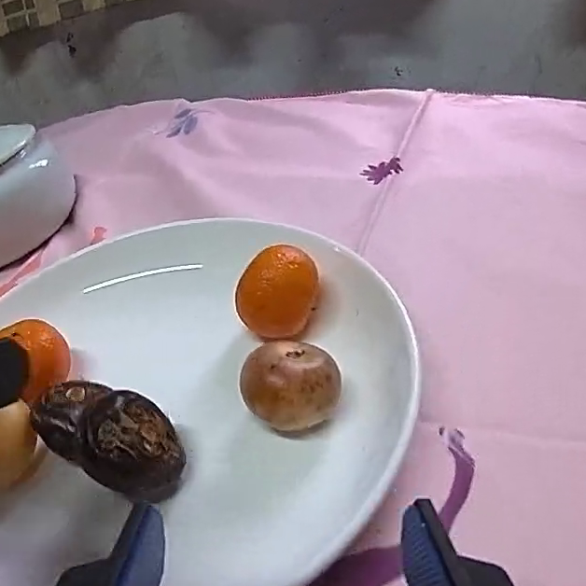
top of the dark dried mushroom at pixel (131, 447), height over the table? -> It reaches 36 millimeters.
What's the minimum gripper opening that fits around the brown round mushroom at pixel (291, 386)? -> I'd say 41 millimeters.
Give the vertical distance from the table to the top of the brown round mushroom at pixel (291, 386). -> Its top is 33 millimeters up.
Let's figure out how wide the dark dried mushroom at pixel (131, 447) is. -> It's about 46 millimeters across.
